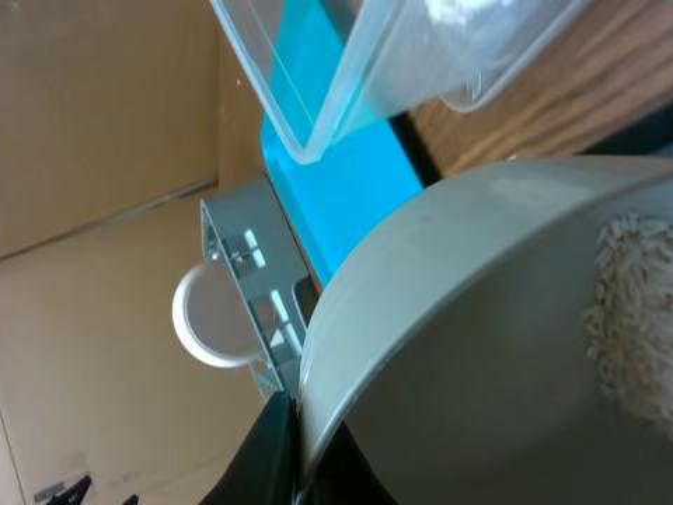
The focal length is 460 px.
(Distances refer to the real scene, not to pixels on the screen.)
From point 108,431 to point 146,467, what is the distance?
0.129 meters

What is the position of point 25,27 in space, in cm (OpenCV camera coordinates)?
(-35.3, -25.6, 48.3)

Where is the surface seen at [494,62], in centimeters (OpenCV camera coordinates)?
(7.2, -8.8, 21.5)

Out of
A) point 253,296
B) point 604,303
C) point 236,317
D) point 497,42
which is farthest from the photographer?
point 236,317

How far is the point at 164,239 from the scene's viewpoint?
116.2 centimetres

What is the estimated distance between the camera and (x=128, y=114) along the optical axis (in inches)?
28.82

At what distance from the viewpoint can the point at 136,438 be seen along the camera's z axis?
107.7cm

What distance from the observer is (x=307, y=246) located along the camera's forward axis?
0.574 meters

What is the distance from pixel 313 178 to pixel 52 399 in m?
0.950

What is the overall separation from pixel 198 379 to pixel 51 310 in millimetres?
399

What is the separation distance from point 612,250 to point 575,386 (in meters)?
0.043

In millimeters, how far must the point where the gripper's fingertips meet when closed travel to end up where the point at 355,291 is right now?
31

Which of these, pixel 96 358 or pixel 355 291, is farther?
pixel 96 358

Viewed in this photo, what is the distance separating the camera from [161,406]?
110.4 centimetres

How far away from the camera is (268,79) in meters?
0.208

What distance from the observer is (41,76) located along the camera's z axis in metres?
0.563

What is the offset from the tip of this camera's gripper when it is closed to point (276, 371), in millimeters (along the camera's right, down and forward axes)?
(-77, 133, 543)

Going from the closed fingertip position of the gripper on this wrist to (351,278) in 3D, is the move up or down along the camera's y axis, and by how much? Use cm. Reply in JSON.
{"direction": "up", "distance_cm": 2.9}

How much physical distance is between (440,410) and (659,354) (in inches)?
2.23

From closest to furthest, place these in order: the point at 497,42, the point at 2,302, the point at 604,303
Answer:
the point at 604,303
the point at 497,42
the point at 2,302

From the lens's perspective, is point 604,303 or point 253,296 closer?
point 604,303

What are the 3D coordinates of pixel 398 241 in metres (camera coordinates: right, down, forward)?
(0.011, -0.002, 0.086)

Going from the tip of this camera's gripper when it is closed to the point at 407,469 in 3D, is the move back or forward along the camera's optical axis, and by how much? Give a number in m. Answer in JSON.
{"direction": "forward", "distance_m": 0.032}

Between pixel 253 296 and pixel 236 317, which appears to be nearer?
pixel 253 296

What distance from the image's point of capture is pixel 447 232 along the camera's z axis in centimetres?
7.7

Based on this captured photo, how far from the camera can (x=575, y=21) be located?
0.182 m

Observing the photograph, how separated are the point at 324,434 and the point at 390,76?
13.8 centimetres
